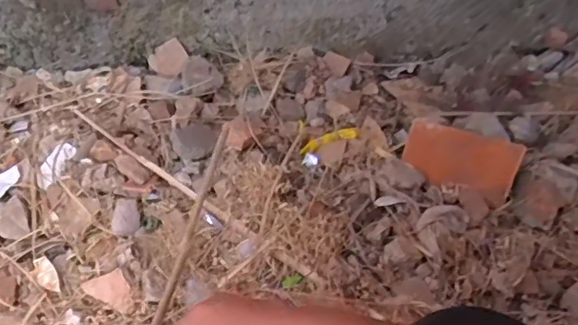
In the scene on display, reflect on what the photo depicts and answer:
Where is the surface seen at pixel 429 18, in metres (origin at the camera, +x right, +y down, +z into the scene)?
(0.320, -0.328, 1.332)

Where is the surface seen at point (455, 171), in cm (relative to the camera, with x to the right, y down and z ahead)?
(31.1, 2.1, 105.4)

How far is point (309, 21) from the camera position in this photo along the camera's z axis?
1285mm

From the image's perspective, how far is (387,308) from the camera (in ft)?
2.87

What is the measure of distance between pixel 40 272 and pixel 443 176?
0.77 m

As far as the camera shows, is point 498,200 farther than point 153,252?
Yes

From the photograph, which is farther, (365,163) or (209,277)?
(365,163)

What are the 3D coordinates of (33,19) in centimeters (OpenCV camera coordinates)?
(-57.6, -31.9, 120.2)

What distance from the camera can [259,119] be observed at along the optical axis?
1190 millimetres

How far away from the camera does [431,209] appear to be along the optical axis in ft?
3.22

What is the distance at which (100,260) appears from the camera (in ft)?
3.02

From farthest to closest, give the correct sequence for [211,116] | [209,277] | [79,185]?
1. [211,116]
2. [79,185]
3. [209,277]

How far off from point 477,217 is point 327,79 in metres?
0.46

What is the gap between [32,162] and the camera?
107.4 cm

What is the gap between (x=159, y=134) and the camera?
114.9 cm

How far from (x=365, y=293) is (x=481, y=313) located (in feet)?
1.25

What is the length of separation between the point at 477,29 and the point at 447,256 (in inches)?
26.09

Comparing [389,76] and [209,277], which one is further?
[389,76]

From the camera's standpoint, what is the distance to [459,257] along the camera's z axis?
0.96m

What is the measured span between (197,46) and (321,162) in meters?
0.44

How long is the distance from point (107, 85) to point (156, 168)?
293 mm

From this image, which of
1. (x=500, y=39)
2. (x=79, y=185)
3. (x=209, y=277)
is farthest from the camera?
(x=500, y=39)

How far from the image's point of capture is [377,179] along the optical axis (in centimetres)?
103.2
